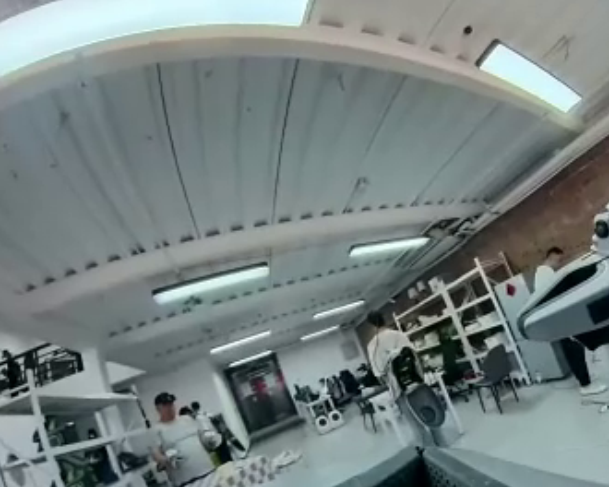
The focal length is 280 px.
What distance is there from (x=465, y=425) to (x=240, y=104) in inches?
219.66

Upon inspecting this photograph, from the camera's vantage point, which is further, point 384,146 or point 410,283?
point 410,283

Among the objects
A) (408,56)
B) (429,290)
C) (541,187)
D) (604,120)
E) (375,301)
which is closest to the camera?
(408,56)

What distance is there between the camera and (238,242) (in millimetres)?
4239

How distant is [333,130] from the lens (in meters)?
3.114

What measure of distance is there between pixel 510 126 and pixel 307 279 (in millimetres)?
5262

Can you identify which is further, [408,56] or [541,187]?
[541,187]

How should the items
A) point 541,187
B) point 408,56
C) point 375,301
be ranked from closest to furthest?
point 408,56 < point 541,187 < point 375,301

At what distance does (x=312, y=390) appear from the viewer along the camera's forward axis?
8045 millimetres

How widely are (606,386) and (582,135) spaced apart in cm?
419.2

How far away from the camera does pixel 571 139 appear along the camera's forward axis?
3.488m

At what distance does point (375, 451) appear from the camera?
433.4 cm

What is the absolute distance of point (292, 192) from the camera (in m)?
3.950

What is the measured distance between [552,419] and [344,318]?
21.673ft

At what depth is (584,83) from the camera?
8.020ft

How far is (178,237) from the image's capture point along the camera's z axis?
13.162ft

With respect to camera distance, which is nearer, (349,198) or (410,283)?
(349,198)

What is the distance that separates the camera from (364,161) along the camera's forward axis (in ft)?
12.142

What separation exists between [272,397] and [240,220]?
664.0 centimetres

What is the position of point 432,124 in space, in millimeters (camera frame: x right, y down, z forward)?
(1476, -1581, 3253)

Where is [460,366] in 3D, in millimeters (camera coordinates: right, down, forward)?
(3617, 2925, 5471)

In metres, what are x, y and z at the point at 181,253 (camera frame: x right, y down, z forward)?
(-1.683, 0.093, 4.049)

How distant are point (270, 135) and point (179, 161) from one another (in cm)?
91.5
